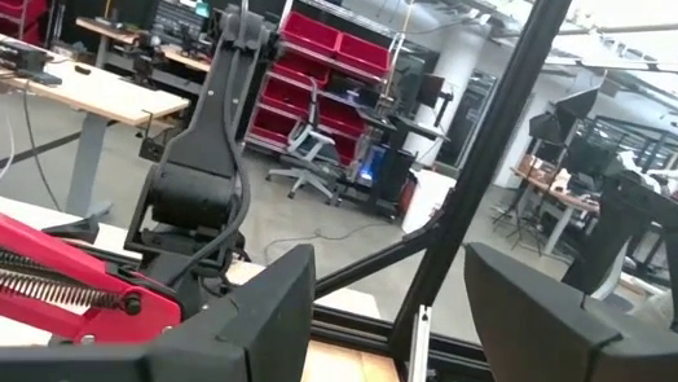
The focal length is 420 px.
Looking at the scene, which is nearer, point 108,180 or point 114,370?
point 114,370

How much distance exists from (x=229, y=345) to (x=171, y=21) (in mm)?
4647

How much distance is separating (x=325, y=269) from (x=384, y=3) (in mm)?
3201

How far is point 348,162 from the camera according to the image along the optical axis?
4.08 m

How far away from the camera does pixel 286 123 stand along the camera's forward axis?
4.04 meters

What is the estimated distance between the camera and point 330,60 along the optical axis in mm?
4037

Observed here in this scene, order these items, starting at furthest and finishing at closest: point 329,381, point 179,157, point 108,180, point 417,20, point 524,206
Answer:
point 524,206, point 417,20, point 108,180, point 329,381, point 179,157

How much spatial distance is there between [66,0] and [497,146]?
4.64m

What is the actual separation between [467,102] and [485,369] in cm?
427.5

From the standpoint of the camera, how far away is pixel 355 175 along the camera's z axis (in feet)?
13.29

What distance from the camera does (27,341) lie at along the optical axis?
0.48 m

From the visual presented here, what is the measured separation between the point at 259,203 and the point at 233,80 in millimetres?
3024

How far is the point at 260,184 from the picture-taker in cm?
381.5

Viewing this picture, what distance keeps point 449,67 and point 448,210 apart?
4.42 metres

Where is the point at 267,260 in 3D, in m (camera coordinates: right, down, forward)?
(-0.437, 0.428, 2.581)

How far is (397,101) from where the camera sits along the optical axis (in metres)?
4.10

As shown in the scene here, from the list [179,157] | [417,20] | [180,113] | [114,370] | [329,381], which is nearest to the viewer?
[114,370]

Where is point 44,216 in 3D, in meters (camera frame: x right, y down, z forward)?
(-0.489, 0.043, 0.709)

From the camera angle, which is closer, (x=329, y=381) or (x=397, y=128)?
(x=329, y=381)

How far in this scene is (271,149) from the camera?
4.08 meters

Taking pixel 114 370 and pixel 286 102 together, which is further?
pixel 286 102

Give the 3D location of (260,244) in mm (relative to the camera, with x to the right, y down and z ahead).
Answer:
(-508, 346, 2754)

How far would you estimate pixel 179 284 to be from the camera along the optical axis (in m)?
0.31
